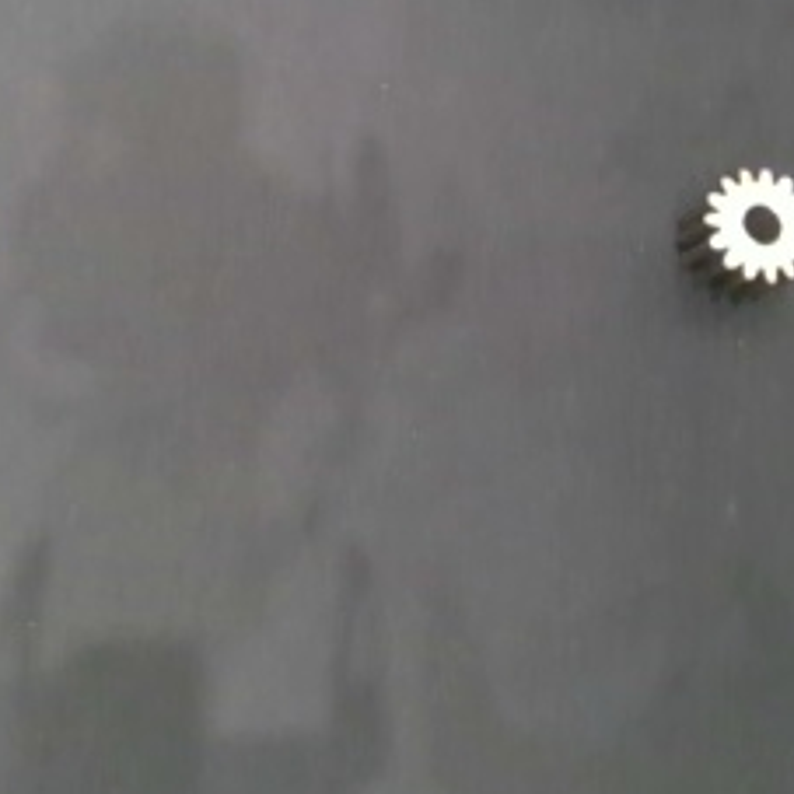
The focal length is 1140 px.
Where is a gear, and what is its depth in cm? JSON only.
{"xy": [753, 229], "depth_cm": 41.3}
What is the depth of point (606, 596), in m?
0.39
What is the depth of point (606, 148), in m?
0.43
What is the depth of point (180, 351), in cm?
39.0
